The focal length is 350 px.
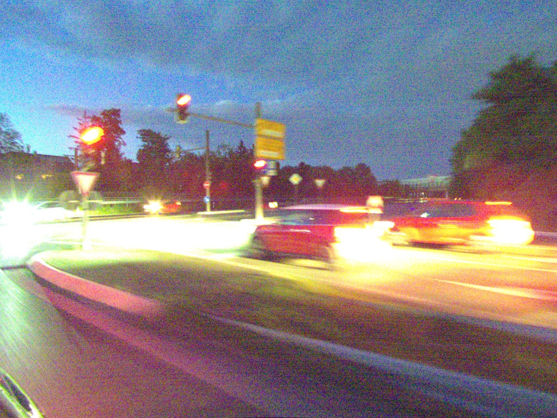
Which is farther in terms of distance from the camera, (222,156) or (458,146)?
(222,156)

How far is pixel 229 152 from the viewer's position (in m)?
61.8

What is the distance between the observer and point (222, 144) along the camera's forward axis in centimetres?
6217

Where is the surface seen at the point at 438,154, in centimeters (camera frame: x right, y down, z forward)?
(1324, -437, 2870)

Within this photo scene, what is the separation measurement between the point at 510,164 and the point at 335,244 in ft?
68.3

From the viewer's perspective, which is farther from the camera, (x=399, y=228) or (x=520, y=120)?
(x=520, y=120)

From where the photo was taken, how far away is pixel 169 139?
5338cm

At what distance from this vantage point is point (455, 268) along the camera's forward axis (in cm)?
766

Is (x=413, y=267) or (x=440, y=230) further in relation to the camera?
(x=440, y=230)

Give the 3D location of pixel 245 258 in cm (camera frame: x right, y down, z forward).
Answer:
(-93, 135, 968)

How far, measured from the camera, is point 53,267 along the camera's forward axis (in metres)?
7.70

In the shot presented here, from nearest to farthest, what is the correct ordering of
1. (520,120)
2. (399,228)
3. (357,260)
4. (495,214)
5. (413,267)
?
(357,260) < (413,267) < (495,214) < (399,228) < (520,120)

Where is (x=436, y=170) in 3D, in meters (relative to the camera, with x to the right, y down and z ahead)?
(13.20, -3.14, 29.00)

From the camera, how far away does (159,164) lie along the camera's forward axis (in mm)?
48920

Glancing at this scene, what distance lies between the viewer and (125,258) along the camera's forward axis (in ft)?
28.3

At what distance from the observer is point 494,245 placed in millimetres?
9048

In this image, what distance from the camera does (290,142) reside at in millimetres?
22242

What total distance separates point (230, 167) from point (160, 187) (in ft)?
53.0

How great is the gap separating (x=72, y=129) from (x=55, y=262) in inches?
2599

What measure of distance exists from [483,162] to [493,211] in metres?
16.3

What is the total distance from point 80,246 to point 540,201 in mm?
23626

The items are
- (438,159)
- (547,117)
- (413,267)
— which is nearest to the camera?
(413,267)

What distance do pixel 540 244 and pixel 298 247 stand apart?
27.7ft
